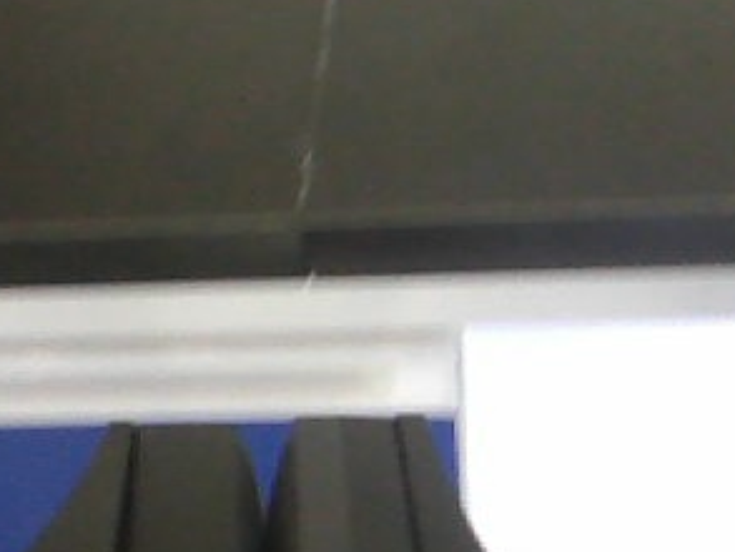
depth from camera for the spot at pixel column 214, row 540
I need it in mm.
99mm
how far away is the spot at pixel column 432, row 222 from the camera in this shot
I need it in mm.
368mm
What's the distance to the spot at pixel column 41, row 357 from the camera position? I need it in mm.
435mm
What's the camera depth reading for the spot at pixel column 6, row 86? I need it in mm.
441mm
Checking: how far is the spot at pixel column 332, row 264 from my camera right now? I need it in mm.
380mm
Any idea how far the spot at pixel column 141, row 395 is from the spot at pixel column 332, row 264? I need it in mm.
109mm
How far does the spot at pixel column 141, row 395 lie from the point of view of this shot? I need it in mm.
448mm
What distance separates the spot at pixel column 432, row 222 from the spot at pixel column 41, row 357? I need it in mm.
157mm
